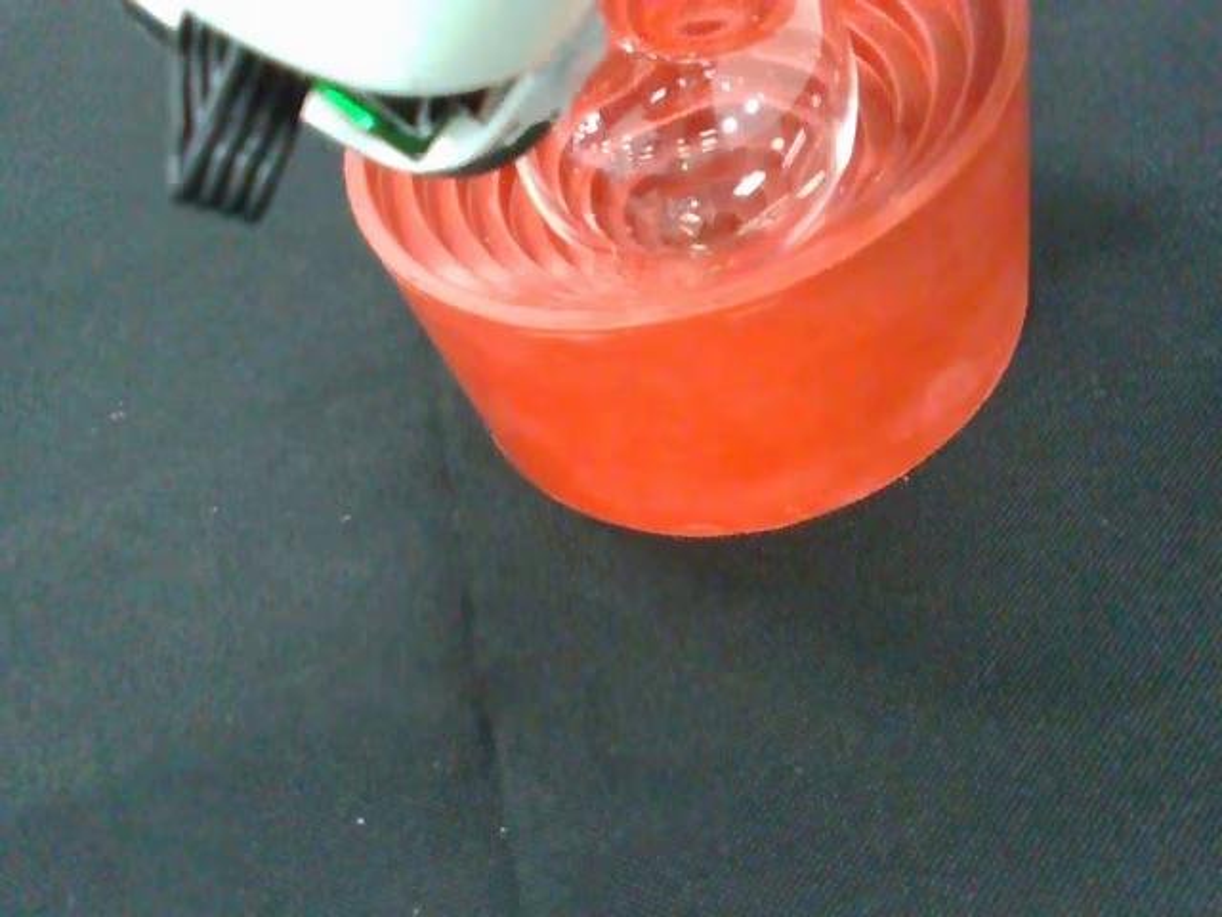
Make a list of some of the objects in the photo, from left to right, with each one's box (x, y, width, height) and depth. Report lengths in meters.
- red round container: [346, 0, 683, 535]; 0.146 m
- clear glass flask: [517, 0, 340, 285]; 0.160 m

